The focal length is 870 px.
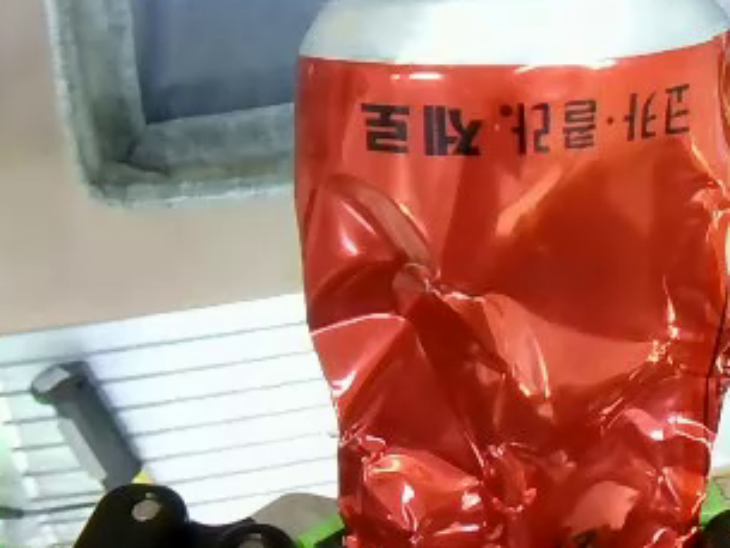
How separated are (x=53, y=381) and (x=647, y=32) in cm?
71.7

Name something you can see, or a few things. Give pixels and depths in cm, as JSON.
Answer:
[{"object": "can", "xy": [525, 341], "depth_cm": 9.6}]

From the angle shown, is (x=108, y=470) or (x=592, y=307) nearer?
(x=592, y=307)

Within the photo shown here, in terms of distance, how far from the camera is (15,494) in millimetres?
782

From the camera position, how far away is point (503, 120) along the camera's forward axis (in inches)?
3.54

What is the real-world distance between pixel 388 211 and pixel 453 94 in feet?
0.05

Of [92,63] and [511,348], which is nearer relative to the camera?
[511,348]

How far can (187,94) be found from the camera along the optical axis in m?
0.53

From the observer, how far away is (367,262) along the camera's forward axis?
9.6 cm

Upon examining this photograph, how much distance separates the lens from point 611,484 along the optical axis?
100 mm

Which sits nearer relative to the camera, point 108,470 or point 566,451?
point 566,451

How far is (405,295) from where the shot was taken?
9.6 centimetres

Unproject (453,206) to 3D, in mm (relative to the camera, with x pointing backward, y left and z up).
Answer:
(-93, -9, 7)

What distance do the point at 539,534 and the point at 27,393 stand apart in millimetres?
733

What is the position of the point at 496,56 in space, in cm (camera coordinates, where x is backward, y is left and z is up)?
(-8.9, -1.4, 2.3)

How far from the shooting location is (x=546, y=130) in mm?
90

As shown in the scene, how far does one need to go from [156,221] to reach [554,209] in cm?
50.5

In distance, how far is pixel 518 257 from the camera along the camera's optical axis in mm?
94
